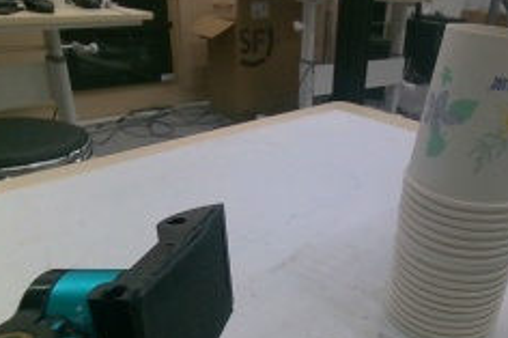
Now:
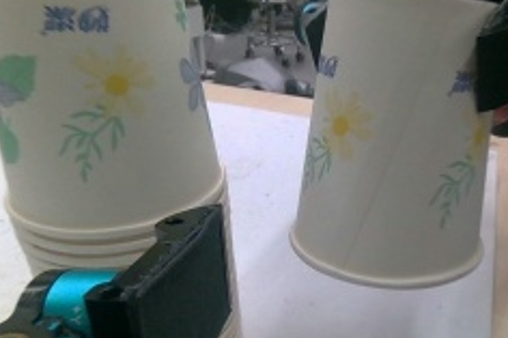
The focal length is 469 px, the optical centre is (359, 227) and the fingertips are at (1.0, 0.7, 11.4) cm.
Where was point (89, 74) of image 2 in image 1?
[502, 114]
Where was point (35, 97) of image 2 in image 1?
[468, 122]
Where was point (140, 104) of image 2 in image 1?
out of view
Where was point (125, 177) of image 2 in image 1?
[497, 174]
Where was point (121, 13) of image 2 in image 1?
out of view
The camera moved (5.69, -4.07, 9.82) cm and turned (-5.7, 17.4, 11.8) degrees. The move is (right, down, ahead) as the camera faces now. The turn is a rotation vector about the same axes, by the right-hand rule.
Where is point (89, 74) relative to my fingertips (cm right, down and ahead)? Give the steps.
Match in image 1: (502, 114)
Lens distortion: small
Corrected for the turn = (502, 114) rotated by (5.7, -17.4, -11.8) degrees = (328, 56)
Shift in x = 328 - 89 = 239 px
Pixels from centre = 328 - 359 = -31 px
Depth = (focal length × move right - pixels from centre × move ahead) / shift = (469 × 5.69 - (-31) × 9.82) / 239 = (2668.61 - (-304.42)) / 239 = 2973.03 / 239 = 12.4 cm
Right of the camera = (x - centre x) × depth / focal length = (89 - 359) × 12.4 / 469 = -7.1 cm
Down from the camera = (y - centre y) × depth / focal length = (74 - 227) × 12.4 / 469 = -4.0 cm
Offset = (right, down, depth) - fingertips = (-7.1, -4.0, 12.4) - (1.0, 0.7, 11.4) = (-8.1, -4.7, 1.0) cm
Would closing now pinch that exact spot? no
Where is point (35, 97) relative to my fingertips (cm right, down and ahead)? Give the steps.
Match in image 1: (468, 122)
Lens distortion: small
Corrected for the turn = (468, 122) rotated by (5.7, -17.4, -11.8) degrees = (297, 68)
Shift in x = 297 - 35 = 262 px
Pixels from centre = 297 - 359 = -62 px
Depth = (focal length × move right - pixels from centre × move ahead) / shift = (469 × 5.69 - (-62) × 9.82) / 262 = (2668.61 - (-608.84)) / 262 = 3277.45 / 262 = 12.5 cm
Right of the camera = (x - centre x) × depth / focal length = (35 - 359) × 12.5 / 469 = -8.6 cm
Down from the camera = (y - centre y) × depth / focal length = (97 - 227) × 12.5 / 469 = -3.5 cm
Offset = (right, down, depth) - fingertips = (-8.6, -3.5, 12.5) - (1.0, 0.7, 11.4) = (-9.6, -4.2, 1.1) cm
Would closing now pinch that exact spot? no
